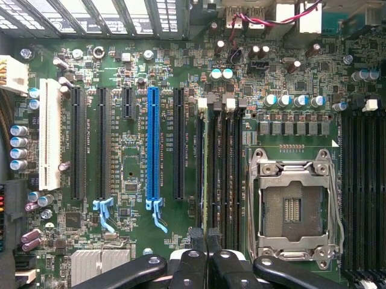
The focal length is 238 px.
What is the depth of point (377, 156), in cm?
20.3
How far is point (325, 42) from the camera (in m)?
0.203
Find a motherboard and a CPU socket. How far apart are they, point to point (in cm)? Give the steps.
Motherboard: pixel (132, 151), depth ≈ 19.6 cm
CPU socket: pixel (292, 208), depth ≈ 19.8 cm
Gap in the image plane ≈ 14.2 cm
Depth gap = 19.8 - 19.6 = 0.2 cm
Distance = √(gap in the image plane² + depth gap²) = √(14.2² + 0.2²) = 14.2 cm
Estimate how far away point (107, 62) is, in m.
0.196
